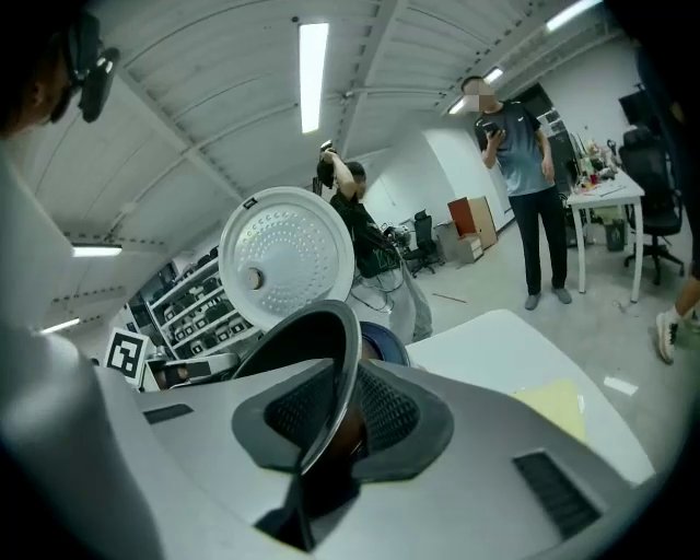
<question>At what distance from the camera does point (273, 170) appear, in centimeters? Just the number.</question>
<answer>245.9</answer>
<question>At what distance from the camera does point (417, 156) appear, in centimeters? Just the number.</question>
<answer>253.9</answer>
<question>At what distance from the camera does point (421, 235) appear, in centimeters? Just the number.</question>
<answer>284.2</answer>
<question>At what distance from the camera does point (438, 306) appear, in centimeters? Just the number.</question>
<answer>177.7</answer>
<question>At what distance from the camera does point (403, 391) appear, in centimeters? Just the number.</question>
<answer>6.6</answer>
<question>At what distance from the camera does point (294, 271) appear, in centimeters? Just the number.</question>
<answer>28.6</answer>
